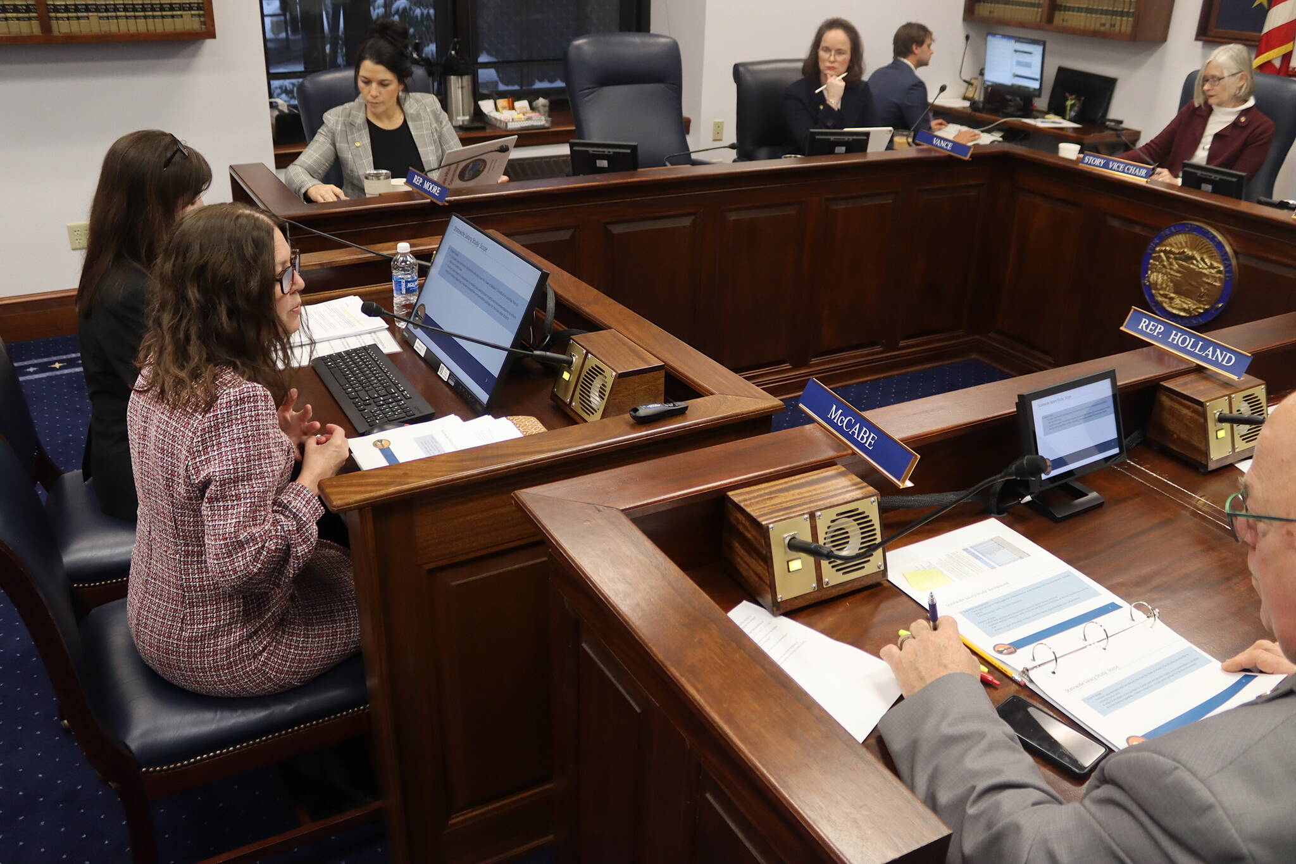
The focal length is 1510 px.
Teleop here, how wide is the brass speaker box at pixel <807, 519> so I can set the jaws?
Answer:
0.7 feet
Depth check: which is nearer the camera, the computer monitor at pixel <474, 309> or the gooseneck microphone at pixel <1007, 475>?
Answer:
the gooseneck microphone
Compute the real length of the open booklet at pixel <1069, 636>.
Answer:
1.5 feet
